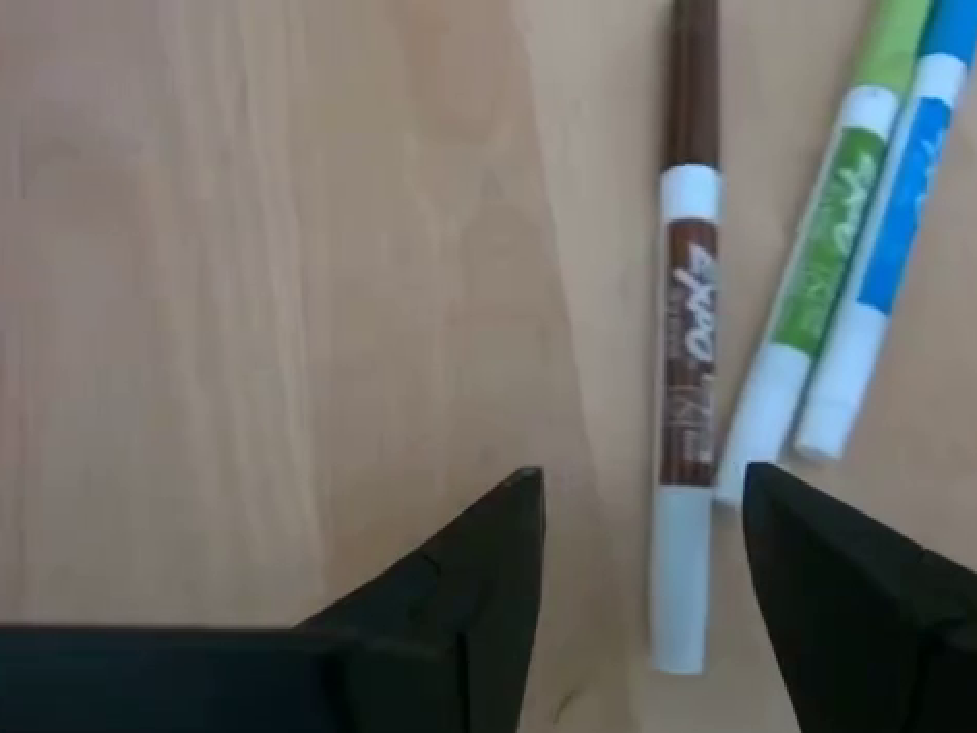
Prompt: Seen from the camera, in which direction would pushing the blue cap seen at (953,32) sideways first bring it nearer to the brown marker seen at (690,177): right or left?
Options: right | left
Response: left

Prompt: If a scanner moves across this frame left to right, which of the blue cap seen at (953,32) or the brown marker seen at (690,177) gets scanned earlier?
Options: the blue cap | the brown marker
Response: the brown marker

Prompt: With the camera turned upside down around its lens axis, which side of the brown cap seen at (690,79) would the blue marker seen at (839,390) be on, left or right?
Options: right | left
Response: left

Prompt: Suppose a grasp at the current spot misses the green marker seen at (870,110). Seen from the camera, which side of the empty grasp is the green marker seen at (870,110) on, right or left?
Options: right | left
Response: right

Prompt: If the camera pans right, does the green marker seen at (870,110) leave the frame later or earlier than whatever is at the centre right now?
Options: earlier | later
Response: later

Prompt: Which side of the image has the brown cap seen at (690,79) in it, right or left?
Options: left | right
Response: right

